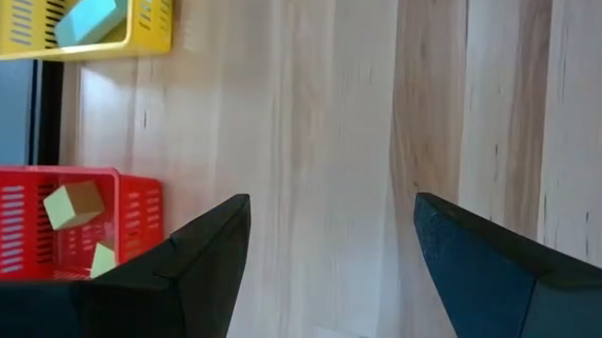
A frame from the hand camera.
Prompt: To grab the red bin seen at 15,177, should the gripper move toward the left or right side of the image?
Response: left

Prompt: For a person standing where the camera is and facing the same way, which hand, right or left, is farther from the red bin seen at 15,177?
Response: right

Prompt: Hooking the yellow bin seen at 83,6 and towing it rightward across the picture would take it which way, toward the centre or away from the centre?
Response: toward the centre

